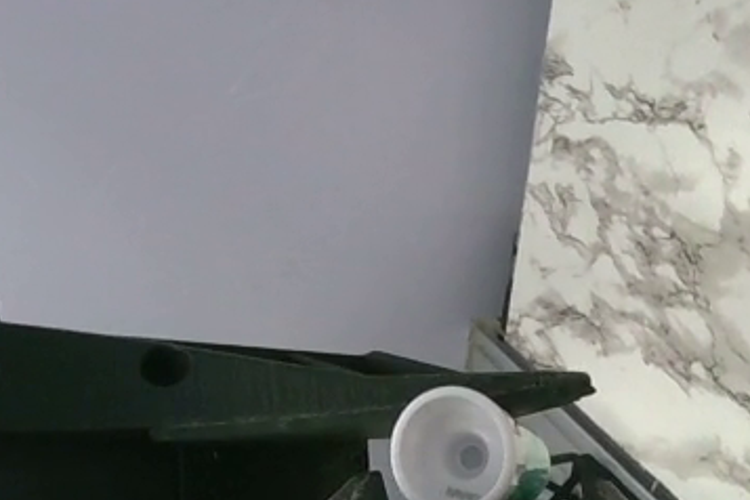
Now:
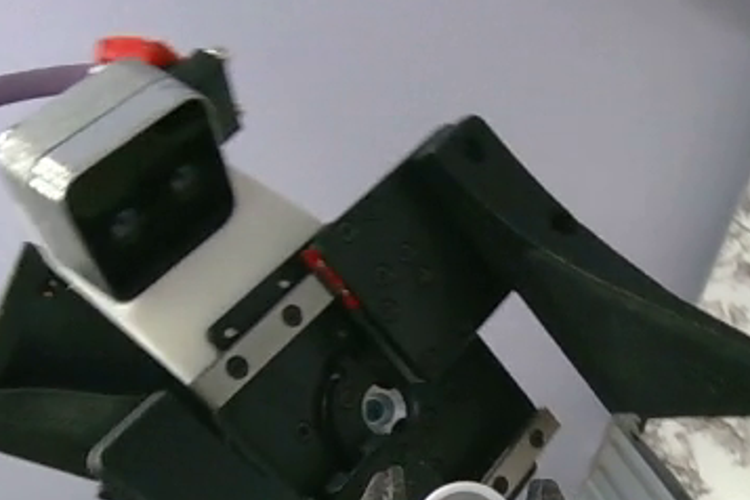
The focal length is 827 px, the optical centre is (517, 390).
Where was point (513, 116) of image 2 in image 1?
[262, 33]
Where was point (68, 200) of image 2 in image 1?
moved
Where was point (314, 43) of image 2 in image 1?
out of view
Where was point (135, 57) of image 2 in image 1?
moved
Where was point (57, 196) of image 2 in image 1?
moved
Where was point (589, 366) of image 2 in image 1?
moved
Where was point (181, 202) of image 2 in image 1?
moved
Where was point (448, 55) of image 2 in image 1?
out of view
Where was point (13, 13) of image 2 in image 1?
out of view
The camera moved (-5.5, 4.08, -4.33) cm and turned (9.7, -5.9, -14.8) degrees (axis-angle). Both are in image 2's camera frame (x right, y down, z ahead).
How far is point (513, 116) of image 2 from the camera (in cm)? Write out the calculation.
In image 1: (262, 33)
Lens distortion: small
Corrected for the turn = (262, 33) rotated by (-9.7, 5.9, 14.8) degrees = (438, 156)
Parallax in x = 438 − 513 = -75 px
Pixels from centre = 438 − 517 = -79 px
Depth = (focal length × move right − pixels from centre × move ahead) ÷ parallax = (827 × (-5.5) − (-79) × (-4.33)) ÷ (-75) = (-4548.5 − 342.07) ÷ (-75) = -4890.57 ÷ (-75) = 65.2 cm
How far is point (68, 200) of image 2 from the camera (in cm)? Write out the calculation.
In image 1: it moved, so can't triangulate
Depth ≈ 16.8 cm
